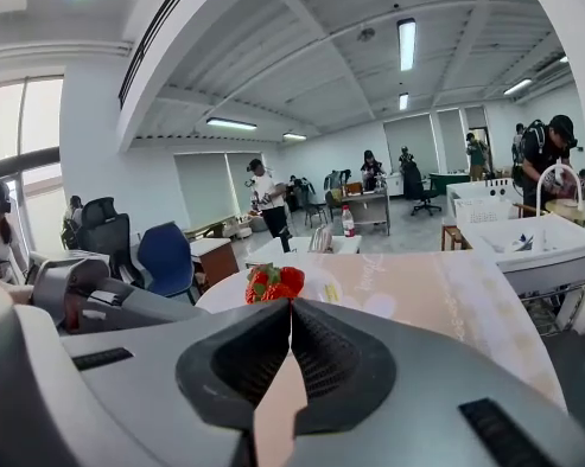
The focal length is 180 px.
### I'd like to know the distance between the point at [191, 211] and the strawberries at [275, 281]. Answer in centimeters. Round it. Don't use digits.
four hundred fifty-four centimetres

### In this picture, how far from the camera is the strawberries at [275, 281]? Answer in centimeters. Round it. Don't use digits.
seventeen centimetres

### Estimate depth: the point at [218, 174]. Answer in centimeters. Round it. Don't use digits.
four hundred forty-two centimetres

### Would you say the point at [440, 186] sits under 650 centimetres away from the camera?
yes

### Find the depth of the point at [171, 260]. Answer in centimeters. Round it. Don't use digits.
one hundred twenty-seven centimetres

